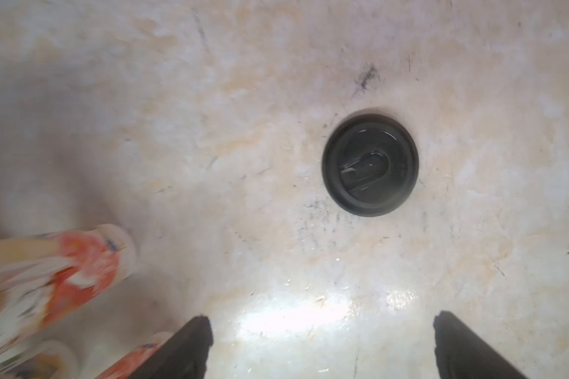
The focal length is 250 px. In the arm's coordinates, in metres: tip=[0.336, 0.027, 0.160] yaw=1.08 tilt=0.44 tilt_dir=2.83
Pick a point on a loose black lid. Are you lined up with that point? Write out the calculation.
Loose black lid: pixel (370, 164)
Where the gripper would land: (333, 245)
Error right in the picture ≈ 0.034 m
Error up in the picture ≈ 0.074 m
Picture right, in the arm's axes = (cos(yaw), sin(yaw)) = (cos(1.08), sin(1.08)) = (0.471, 0.882)
Picture up, in the arm's axes = (-sin(yaw), cos(yaw)) = (-0.882, 0.471)
Move = error right × picture right + error up × picture up = 0.034 × (0.471, 0.882) + 0.074 × (-0.882, 0.471) = (-0.049, 0.065) m
New position = tip + move = (0.336, 0.027) + (-0.049, 0.065) = (0.287, 0.092) m
Length of the move = √((-0.049)² + 0.065²) = 0.081 m
Lined up (within 0.02 m)? 0.081 ≥ 0.02, so no
